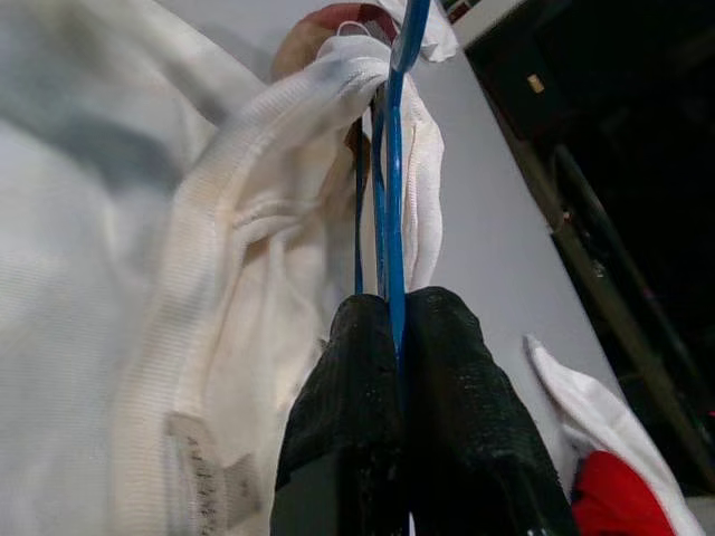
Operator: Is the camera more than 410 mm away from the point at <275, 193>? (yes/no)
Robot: No.
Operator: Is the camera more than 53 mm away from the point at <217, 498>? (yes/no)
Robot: Yes.
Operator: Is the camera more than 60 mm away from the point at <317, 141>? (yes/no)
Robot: Yes.
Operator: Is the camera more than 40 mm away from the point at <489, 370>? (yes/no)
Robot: Yes.
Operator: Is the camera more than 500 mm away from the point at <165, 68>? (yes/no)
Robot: No.
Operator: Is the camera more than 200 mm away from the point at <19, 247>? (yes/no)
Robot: No.
